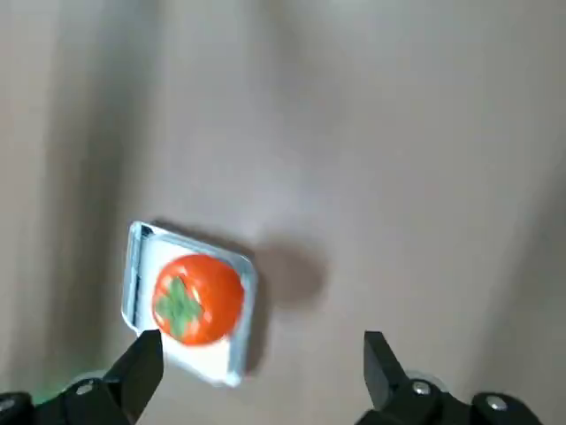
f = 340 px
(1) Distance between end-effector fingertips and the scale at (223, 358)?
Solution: 30.0 centimeters
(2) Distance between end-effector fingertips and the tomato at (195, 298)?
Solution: 18.8 centimeters
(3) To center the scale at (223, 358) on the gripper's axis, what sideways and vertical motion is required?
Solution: left: 6.7 centimeters, down: 15.3 centimeters
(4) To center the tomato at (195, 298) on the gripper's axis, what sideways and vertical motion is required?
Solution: left: 7.6 centimeters, down: 4.6 centimeters
